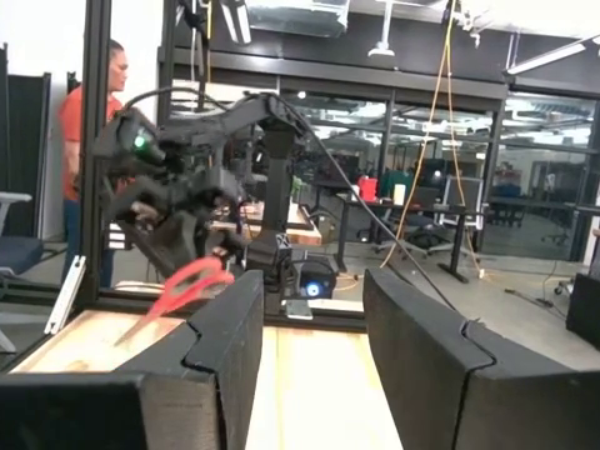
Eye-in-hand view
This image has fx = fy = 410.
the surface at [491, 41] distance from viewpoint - 15 ft
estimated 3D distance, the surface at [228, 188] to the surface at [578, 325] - 12 ft
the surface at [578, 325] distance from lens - 11 ft
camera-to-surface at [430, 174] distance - 16 ft
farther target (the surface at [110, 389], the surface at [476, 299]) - the surface at [476, 299]
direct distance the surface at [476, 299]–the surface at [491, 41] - 10 ft
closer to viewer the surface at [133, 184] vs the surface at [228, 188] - the surface at [133, 184]
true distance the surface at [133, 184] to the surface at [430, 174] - 16 ft
